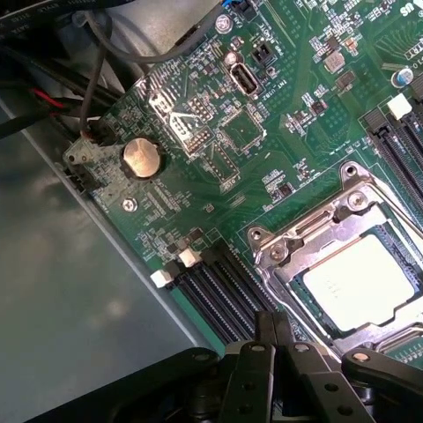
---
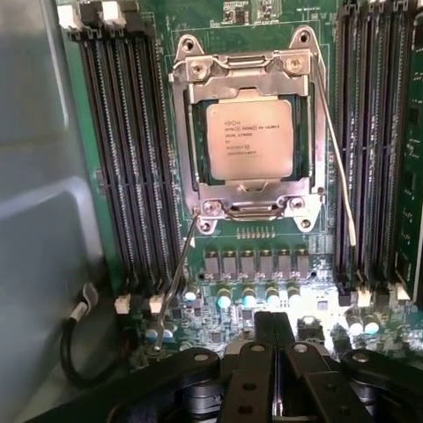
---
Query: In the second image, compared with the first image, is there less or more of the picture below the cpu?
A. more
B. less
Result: A
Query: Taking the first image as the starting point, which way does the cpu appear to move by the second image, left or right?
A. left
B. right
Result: A
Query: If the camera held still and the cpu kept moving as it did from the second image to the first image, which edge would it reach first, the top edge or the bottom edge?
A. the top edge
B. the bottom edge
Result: B
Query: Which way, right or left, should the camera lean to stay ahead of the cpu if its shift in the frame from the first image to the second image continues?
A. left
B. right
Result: A
